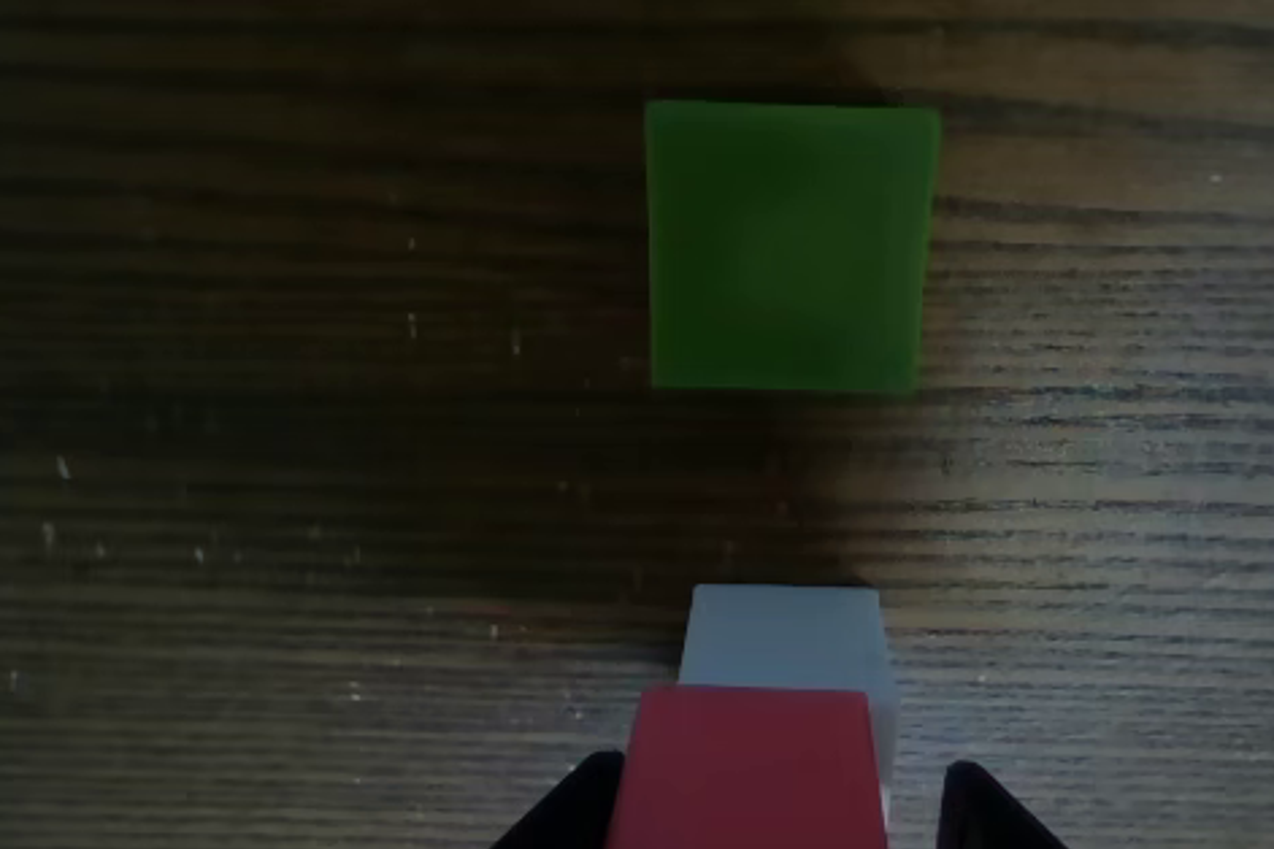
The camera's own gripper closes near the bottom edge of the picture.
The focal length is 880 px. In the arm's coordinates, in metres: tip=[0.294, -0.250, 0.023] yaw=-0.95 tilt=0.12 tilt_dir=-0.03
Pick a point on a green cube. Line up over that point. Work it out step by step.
Green cube: pixel (788, 247)
Spot straight below the gripper: (775, 812)
Offset right in the image ≈ 0.002 m
Offset up in the image ≈ 0.060 m
Image right, in the arm's axes = (cos(yaw), sin(yaw)) = (cos(-0.95), sin(-0.95)) = (0.582, -0.813)
Image up, in the arm's axes = (-sin(yaw), cos(yaw)) = (0.813, 0.582)
Move = offset right × image right + offset up × image up = 0.002 × (0.582, -0.813) + 0.060 × (0.813, 0.582) = (0.050, 0.033) m
Goal = tip + move = (0.294, -0.250) + (0.050, 0.033) = (0.344, -0.217) m
Length of the move = √(0.050² + 0.033²) = 0.060 m
Already lined up (within 0.02 m)? 0.060 ≥ 0.02, so no
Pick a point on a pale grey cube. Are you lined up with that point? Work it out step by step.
Pale grey cube: pixel (785, 644)
Spot straight below the gripper: (775, 812)
Offset right in the image ≈ 0.001 m
Offset up in the image ≈ 0.010 m
Image right, in the arm's axes = (cos(yaw), sin(yaw)) = (cos(-0.95), sin(-0.95)) = (0.582, -0.813)
Image up, in the arm's axes = (-sin(yaw), cos(yaw)) = (0.813, 0.582)
Move = offset right × image right + offset up × image up = 0.001 × (0.582, -0.813) + 0.010 × (0.813, 0.582) = (0.009, 0.005) m
Goal = tip + move = (0.294, -0.250) + (0.009, 0.005) = (0.303, -0.245) m
Length of the move = √(0.009² + 0.005²) = 0.010 m
Lined up (within 0.02 m)? 0.010 < 0.02, so yes
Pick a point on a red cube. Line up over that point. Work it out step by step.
Red cube: pixel (745, 823)
Spot straight below the gripper: (775, 812)
Offset right in the image ≈ -0.003 m
Offset up in the image ≈ 0.011 m
Image right, in the arm's axes = (cos(yaw), sin(yaw)) = (cos(-0.95), sin(-0.95)) = (0.582, -0.813)
Image up, in the arm's axes = (-sin(yaw), cos(yaw)) = (0.813, 0.582)
Move = offset right × image right + offset up × image up = -0.003 × (0.582, -0.813) + 0.011 × (0.813, 0.582) = (0.007, 0.009) m
Goal = tip + move = (0.294, -0.250) + (0.007, 0.009) = (0.301, -0.241) m
Length of the move = √(0.007² + 0.009²) = 0.011 m
Already lined up (within 0.02 m)? 0.011 < 0.02, so yes
